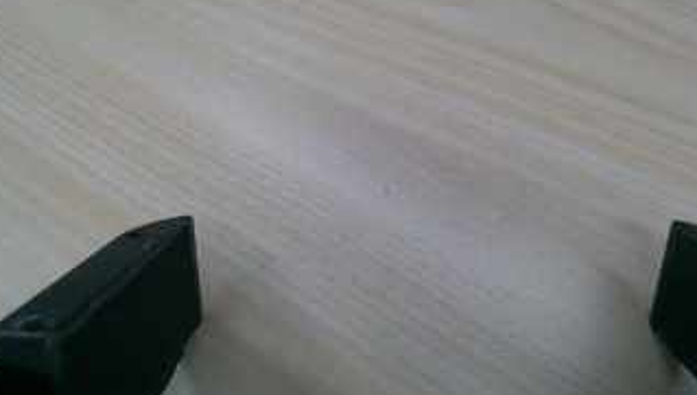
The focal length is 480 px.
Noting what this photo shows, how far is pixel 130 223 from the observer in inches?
4.40

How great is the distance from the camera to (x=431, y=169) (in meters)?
0.114

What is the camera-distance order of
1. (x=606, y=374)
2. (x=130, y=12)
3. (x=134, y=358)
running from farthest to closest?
(x=130, y=12)
(x=606, y=374)
(x=134, y=358)

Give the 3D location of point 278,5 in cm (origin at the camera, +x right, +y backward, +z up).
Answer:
(-2.0, -14.0, 5.6)

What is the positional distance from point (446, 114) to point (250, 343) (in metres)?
0.072

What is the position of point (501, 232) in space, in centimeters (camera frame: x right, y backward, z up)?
(3.5, -10.6, -0.8)

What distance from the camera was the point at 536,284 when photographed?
100 millimetres

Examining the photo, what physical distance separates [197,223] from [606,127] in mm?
103

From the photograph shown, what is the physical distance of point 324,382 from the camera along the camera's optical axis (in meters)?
0.094

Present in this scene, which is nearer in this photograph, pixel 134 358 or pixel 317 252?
pixel 134 358

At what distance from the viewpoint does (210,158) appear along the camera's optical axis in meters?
0.118

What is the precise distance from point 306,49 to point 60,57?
0.068 m

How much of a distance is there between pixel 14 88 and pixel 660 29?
17.9 centimetres

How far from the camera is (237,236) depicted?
10.9 cm

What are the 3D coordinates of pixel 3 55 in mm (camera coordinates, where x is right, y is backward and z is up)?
(-95, -136, 39)

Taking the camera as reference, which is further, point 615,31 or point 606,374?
point 615,31

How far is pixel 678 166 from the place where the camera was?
0.363ft

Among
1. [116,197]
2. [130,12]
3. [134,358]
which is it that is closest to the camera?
[134,358]

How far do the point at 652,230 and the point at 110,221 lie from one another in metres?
0.124

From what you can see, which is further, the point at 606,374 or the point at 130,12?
the point at 130,12

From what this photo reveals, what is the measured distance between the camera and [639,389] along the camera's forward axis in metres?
0.090

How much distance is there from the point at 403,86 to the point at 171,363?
8.5cm

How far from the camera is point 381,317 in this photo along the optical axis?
99 mm
